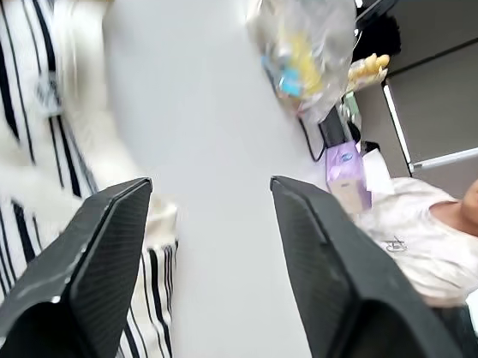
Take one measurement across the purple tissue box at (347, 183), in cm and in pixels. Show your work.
Physical size ≈ 14.9 cm
Edges: (338, 145), (355, 213)
Size in pixels = √((355 - 338)² + (213 - 145)²) = 70 px
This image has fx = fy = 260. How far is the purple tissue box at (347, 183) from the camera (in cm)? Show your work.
Distance from the camera = focal length × physical size / size in pixels = 260 × 14.9 / 70 = 55.3 cm
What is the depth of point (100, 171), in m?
0.136
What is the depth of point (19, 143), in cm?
10.9
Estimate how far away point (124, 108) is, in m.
0.160
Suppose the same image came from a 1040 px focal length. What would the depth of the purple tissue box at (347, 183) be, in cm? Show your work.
Distance from the camera = focal length × physical size / size in pixels = 1040 × 14.9 / 70 = 221.4 cm
